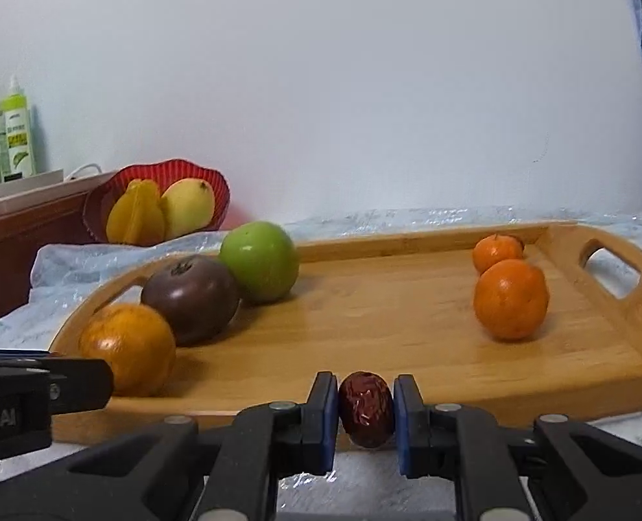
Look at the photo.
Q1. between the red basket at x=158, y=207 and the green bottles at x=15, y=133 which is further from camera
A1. The green bottles.

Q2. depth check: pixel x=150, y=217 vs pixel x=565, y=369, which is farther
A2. Pixel x=150, y=217.

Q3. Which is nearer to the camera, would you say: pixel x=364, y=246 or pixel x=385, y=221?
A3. Pixel x=364, y=246.

